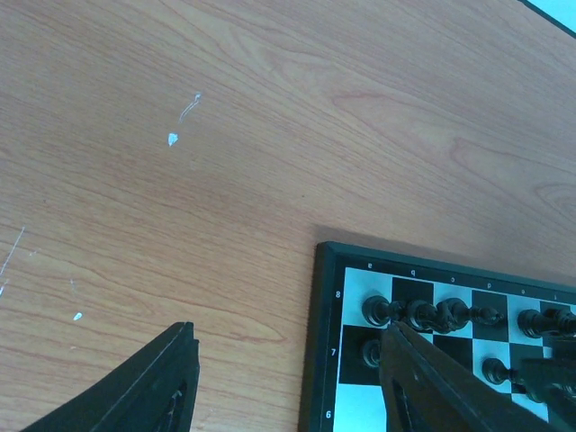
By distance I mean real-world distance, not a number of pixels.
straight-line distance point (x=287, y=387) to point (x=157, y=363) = 5.7 inches
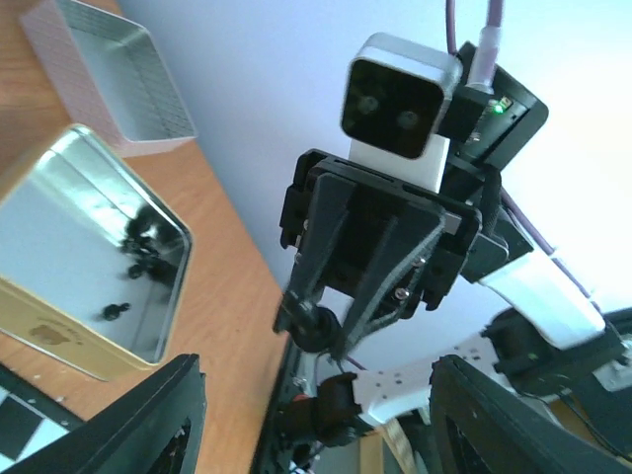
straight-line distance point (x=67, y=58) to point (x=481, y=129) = 16.9 inches
